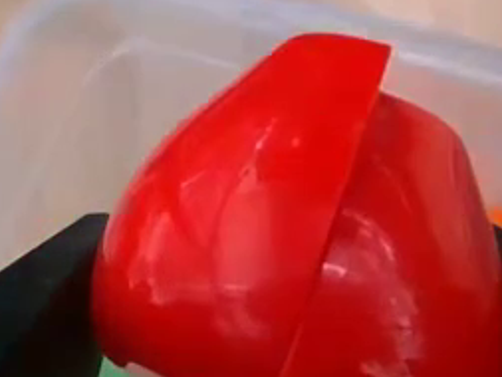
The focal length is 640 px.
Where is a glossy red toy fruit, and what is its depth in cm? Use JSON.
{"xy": [304, 296], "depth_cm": 6.5}
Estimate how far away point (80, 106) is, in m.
0.259
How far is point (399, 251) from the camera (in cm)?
6.7
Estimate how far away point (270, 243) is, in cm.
6.7
